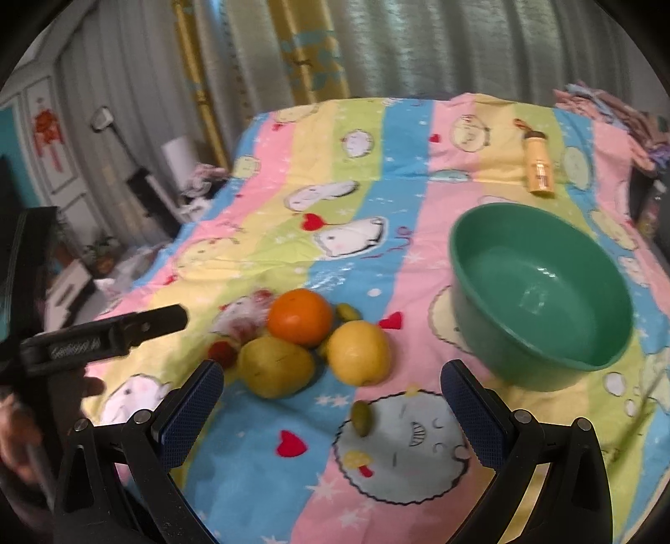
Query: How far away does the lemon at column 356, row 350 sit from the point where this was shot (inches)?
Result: ~8 in.
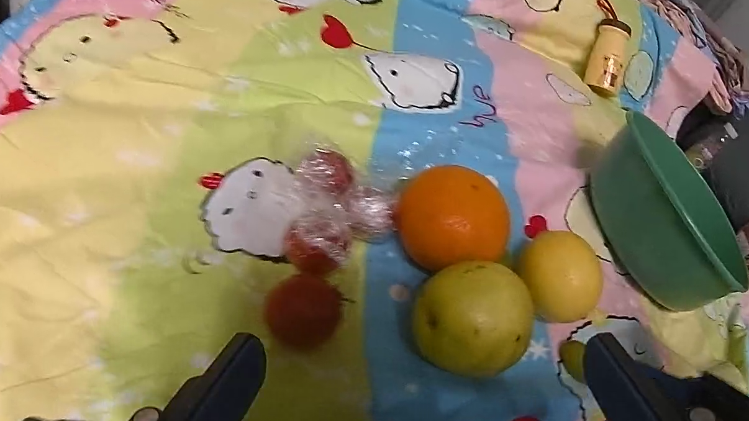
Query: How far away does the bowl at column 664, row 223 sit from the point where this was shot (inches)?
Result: ~10 in.
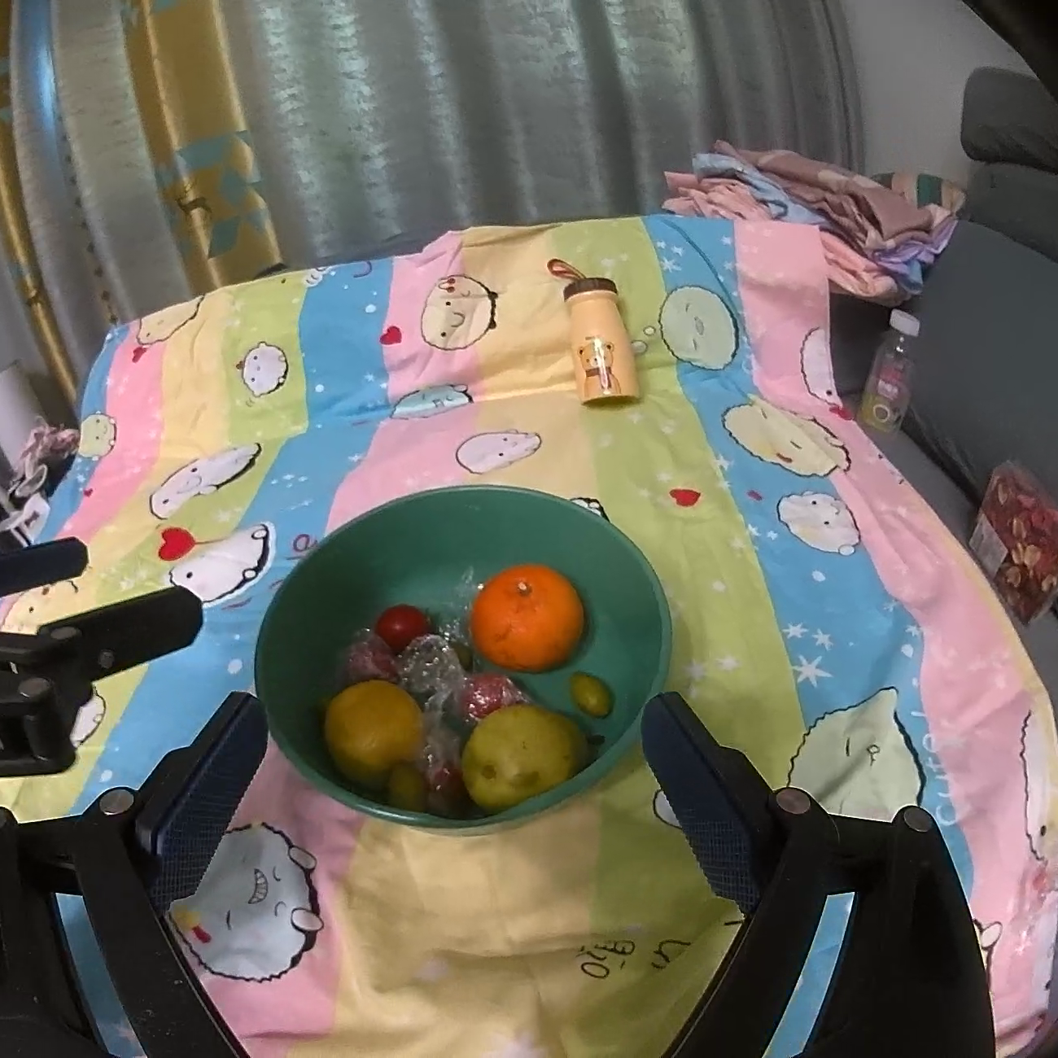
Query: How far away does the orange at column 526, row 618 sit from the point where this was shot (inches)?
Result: ~11 in.
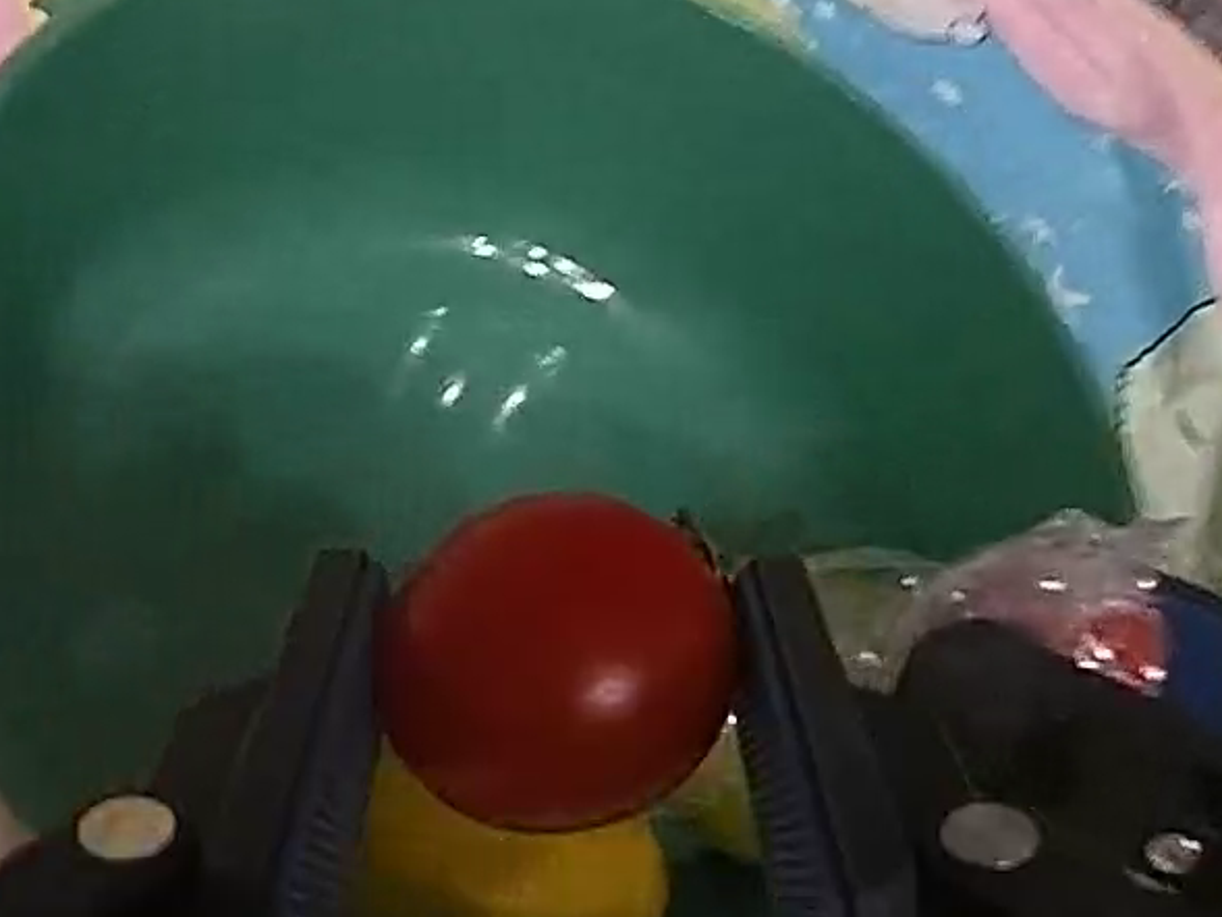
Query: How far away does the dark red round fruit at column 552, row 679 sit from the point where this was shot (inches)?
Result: ~4 in.
